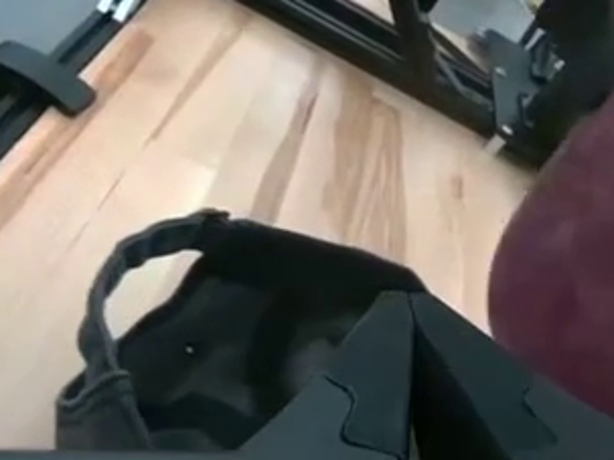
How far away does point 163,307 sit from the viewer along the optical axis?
0.271 metres

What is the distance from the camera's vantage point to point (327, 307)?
29.9cm

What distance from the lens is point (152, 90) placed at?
0.419 meters

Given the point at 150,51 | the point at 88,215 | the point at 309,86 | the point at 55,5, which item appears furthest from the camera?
the point at 55,5

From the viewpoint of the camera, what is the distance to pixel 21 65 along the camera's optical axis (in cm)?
36.6

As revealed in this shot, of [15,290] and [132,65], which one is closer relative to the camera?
[15,290]

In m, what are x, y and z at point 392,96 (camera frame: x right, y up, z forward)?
(0.074, 0.115, 0.557)

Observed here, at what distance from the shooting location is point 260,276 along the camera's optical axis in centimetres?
28.2

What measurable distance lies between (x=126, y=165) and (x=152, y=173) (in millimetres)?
15

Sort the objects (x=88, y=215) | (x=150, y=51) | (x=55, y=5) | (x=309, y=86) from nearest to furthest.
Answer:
(x=88, y=215) → (x=150, y=51) → (x=309, y=86) → (x=55, y=5)

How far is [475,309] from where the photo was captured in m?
0.426

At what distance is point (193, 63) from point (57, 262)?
200 mm

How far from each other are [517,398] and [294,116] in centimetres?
41.6

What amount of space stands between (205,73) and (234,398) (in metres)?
0.253

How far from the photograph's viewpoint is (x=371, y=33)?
1.882ft

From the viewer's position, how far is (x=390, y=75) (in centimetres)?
56.4

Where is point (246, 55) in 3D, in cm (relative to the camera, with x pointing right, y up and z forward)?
(-4.5, 13.2, 49.4)

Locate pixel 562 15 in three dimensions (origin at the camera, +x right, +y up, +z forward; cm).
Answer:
(10.1, 8.5, 25.1)

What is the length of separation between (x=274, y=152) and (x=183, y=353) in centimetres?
18.5

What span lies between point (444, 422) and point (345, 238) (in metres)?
0.333

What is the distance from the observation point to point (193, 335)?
0.932ft

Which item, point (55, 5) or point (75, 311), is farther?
point (55, 5)

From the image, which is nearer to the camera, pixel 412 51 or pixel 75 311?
pixel 75 311
